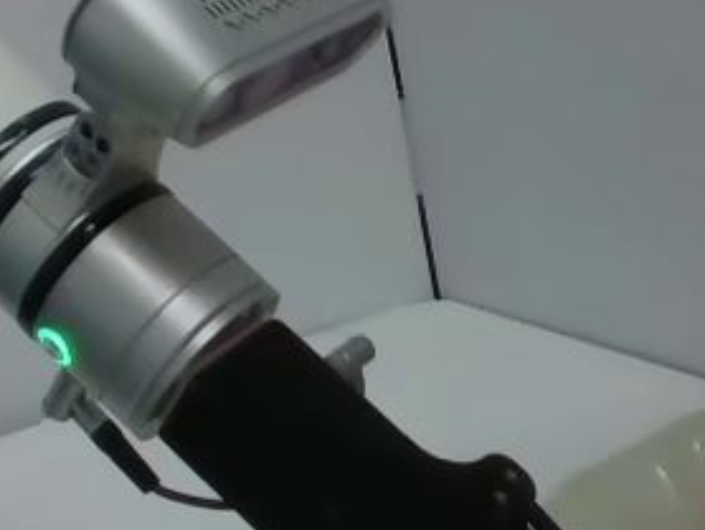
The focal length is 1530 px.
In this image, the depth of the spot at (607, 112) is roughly 33.4 inches.
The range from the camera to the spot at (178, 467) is 33.3 inches.
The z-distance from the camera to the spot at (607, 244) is 34.7 inches.
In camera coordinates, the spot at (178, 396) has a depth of 16.2 inches.
